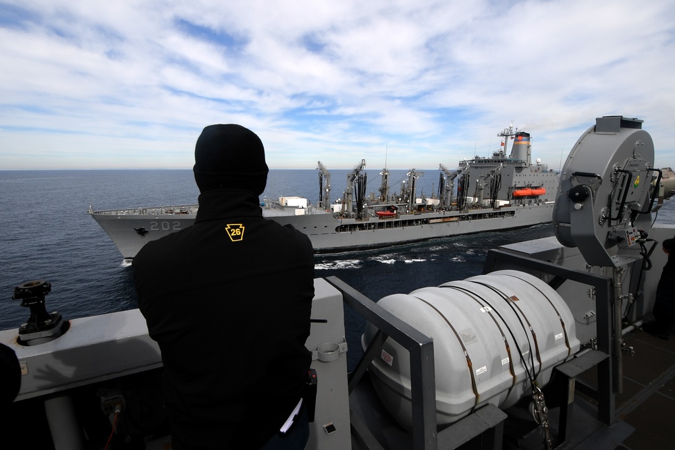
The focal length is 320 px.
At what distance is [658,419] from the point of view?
11.3 feet

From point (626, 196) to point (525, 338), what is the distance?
2.84 meters

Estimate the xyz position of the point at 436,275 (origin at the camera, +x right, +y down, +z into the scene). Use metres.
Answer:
(7.02, 3.59, 22.62)

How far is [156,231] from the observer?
23312 millimetres

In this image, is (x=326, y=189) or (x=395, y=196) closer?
(x=326, y=189)

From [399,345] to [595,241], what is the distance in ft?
10.3

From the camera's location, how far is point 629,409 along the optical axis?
356cm

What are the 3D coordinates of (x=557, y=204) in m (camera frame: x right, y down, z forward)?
(2.97, -0.28, 4.31)

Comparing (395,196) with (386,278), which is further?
(395,196)

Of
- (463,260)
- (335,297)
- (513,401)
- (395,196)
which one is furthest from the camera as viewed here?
(395,196)

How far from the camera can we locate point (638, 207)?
169 inches

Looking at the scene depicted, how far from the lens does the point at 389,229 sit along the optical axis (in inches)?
1155

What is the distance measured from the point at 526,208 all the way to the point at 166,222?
37.8 m

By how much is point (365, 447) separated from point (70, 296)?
2251 centimetres

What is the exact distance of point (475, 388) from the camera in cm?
247

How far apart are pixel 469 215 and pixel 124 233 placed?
104ft

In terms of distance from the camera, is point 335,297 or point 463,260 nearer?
point 335,297

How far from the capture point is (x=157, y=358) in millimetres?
2076

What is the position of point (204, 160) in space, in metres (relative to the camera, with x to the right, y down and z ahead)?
(-0.53, -0.26, 1.27)

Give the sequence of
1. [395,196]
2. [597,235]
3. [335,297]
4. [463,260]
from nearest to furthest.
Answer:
1. [335,297]
2. [597,235]
3. [463,260]
4. [395,196]

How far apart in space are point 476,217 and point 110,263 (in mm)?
34901

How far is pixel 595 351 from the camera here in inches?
128

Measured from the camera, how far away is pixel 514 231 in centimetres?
3800
